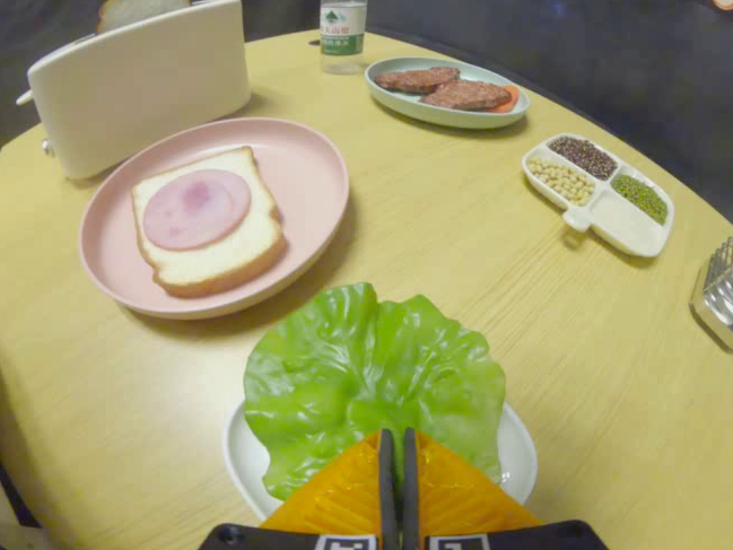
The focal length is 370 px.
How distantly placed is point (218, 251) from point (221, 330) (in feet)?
0.20

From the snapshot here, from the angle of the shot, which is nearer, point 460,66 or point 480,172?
point 480,172

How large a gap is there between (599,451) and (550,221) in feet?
0.72

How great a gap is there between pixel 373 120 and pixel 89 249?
32.1cm

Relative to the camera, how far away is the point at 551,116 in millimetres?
418

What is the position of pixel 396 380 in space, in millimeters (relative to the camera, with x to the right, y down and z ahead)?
(13, 52, 155)

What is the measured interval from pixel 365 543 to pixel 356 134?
0.39 m

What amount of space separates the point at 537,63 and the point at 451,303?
59.1 cm

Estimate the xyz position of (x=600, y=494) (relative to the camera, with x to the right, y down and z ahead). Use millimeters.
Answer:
(150, 166, 165)

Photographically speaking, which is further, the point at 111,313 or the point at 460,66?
the point at 460,66

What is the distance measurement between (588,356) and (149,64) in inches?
18.15

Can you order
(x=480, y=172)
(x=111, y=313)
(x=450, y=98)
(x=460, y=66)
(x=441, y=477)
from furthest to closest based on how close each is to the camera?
(x=460, y=66), (x=450, y=98), (x=480, y=172), (x=111, y=313), (x=441, y=477)

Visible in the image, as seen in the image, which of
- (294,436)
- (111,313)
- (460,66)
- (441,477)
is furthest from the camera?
(460,66)

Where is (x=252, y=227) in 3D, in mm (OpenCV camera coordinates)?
(-80, -38, 250)

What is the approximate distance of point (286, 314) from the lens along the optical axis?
239mm

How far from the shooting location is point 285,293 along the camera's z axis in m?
0.25

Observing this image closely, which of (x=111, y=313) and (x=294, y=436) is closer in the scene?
(x=294, y=436)

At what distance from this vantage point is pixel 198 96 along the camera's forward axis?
0.31m

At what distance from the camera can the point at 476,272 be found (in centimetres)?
26.5

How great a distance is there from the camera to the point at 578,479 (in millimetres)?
174

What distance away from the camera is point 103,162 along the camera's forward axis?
0.930 feet

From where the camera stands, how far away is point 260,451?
0.18 meters

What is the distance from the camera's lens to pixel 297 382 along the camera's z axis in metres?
0.16
